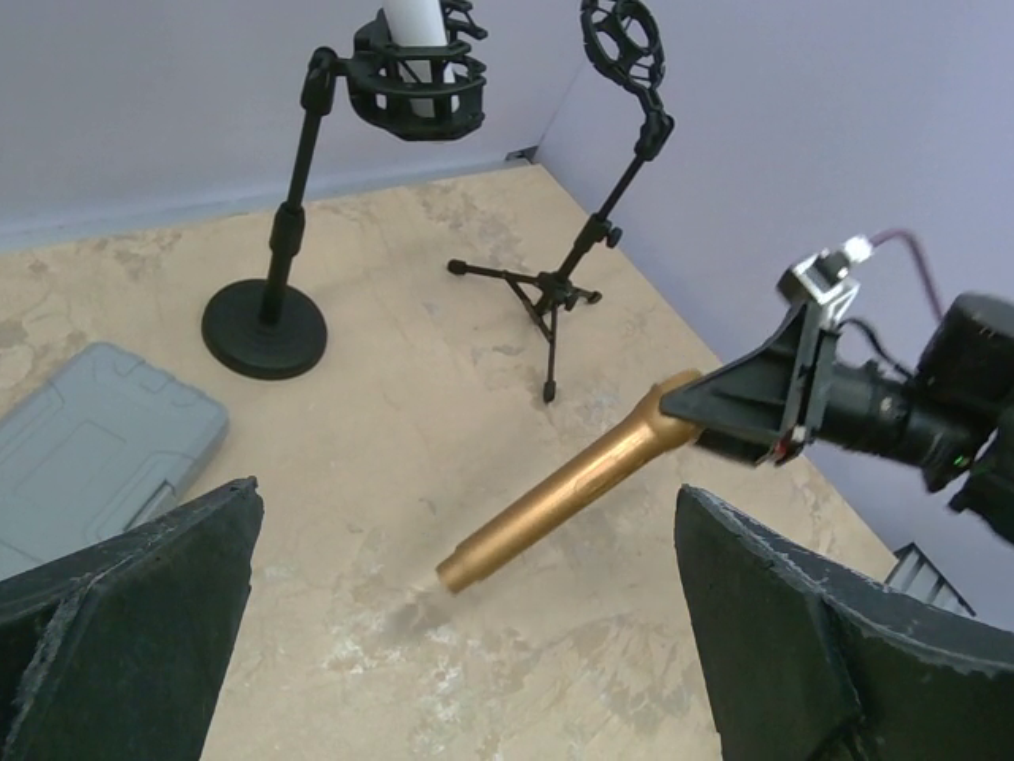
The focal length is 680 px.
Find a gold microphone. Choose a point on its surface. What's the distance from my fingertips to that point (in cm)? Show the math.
Where the fingertips would meet: at (468, 498), depth ≈ 14.8 cm
Gold microphone: at (650, 435), depth ≈ 47.2 cm
Ahead = object depth - fingertip depth = 47.2 - 14.8 = 32.4 cm
Right of the fingertips ≈ 10.8 cm
Down from the fingertips ≈ 1.0 cm
Straight-line distance = √(ahead² + right² + down²) = √(32.4² + 10.8² + 1.0²) = 34.2 cm
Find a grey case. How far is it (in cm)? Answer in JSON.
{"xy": [91, 458], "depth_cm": 45.0}
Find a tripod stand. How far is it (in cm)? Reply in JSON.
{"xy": [621, 35], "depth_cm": 55.8}
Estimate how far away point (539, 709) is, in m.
0.523
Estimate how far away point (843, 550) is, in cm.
76.7
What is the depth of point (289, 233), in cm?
52.6
